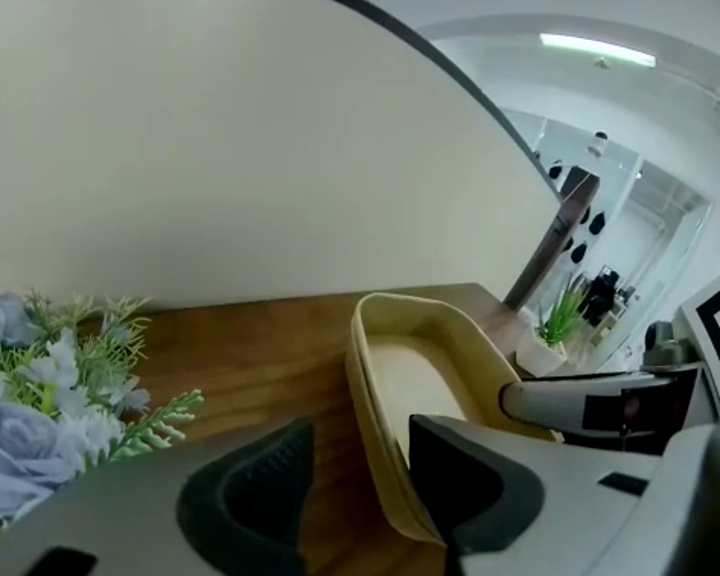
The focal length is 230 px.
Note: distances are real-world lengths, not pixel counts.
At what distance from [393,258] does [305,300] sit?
0.119 meters

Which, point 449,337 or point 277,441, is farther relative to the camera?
point 449,337

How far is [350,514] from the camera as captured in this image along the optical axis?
9.1 centimetres

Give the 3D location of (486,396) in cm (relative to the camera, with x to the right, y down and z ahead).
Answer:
(9.5, 8.0, 14.9)

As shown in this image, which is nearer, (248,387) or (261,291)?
(248,387)

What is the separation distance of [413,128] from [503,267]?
0.424 m

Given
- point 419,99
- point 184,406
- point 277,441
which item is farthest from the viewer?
point 419,99

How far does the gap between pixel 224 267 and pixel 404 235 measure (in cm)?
19.2

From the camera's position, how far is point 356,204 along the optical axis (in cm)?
21.0

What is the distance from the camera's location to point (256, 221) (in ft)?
0.557

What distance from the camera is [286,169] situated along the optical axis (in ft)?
0.525

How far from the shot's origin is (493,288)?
0.534m

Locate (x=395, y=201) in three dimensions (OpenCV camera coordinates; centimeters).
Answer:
(3.6, -8.9, 23.0)

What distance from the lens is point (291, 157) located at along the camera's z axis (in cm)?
15.6

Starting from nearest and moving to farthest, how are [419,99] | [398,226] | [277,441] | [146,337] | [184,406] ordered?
1. [277,441]
2. [184,406]
3. [146,337]
4. [419,99]
5. [398,226]

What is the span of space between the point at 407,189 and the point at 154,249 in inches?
9.09

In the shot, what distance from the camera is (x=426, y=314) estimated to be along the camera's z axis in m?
0.159

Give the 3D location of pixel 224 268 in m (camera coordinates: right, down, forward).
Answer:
(-0.113, -0.017, 0.176)

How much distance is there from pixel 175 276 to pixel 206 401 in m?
0.103

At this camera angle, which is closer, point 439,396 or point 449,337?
point 439,396

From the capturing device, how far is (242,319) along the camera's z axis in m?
0.183

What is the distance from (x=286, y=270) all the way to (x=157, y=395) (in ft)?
0.474

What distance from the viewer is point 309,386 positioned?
0.152 m
